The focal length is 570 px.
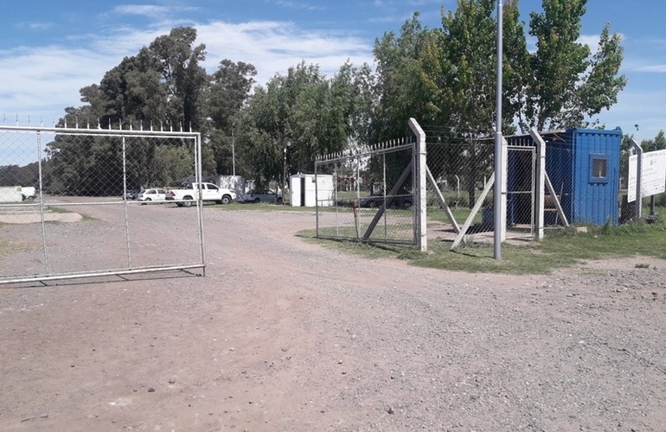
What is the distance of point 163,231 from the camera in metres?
18.7

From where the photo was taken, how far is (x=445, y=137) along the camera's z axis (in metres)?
32.5

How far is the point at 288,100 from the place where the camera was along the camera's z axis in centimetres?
4894

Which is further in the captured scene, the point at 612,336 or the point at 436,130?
the point at 436,130

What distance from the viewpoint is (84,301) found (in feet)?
26.3

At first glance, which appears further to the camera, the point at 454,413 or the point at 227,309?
the point at 227,309

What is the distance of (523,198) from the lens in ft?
55.6

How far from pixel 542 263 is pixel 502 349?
20.2 ft

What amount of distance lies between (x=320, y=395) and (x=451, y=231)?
45.0ft

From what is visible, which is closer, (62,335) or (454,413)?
(454,413)

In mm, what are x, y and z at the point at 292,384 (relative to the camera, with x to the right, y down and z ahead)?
(-358, 1497, 5074)

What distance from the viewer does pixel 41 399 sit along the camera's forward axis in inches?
186

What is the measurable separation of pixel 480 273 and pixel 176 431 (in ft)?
24.8

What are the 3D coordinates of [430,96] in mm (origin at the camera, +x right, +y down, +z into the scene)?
(5312, -6540, 31125)

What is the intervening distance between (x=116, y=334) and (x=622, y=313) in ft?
20.8

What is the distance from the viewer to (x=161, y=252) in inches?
515

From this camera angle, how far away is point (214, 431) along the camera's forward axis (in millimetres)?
4168

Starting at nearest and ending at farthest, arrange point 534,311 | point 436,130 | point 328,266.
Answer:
point 534,311 → point 328,266 → point 436,130

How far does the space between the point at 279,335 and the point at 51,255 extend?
27.6ft

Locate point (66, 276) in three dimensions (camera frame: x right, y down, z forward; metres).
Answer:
(-4.18, 0.95, 8.92)

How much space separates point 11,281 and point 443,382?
6.73m

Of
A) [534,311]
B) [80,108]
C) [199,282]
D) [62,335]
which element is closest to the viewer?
[62,335]

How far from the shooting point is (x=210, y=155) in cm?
6988
